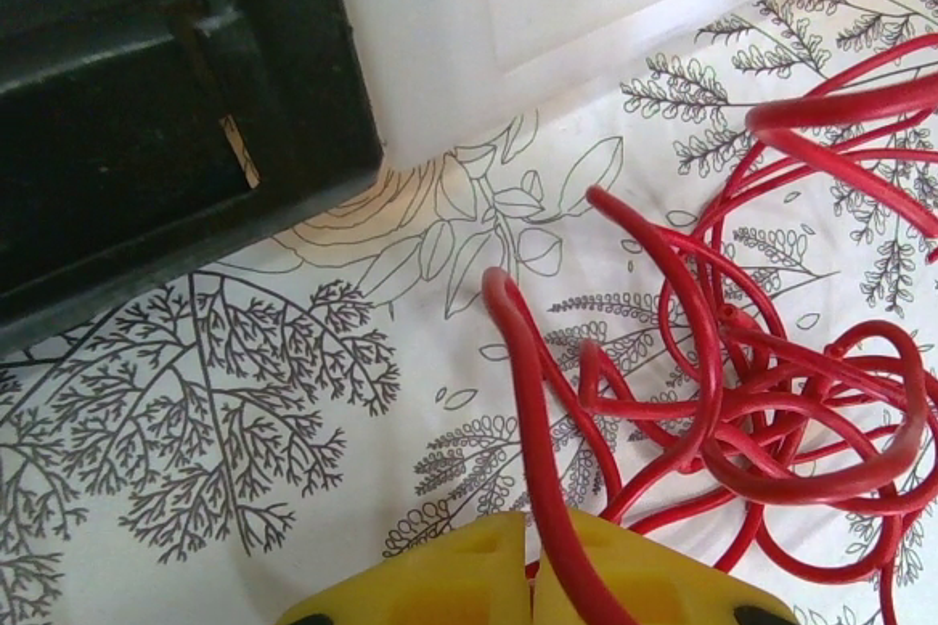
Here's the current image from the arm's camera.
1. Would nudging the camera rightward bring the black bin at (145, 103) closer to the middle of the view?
No
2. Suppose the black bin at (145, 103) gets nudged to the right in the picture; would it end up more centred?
Yes
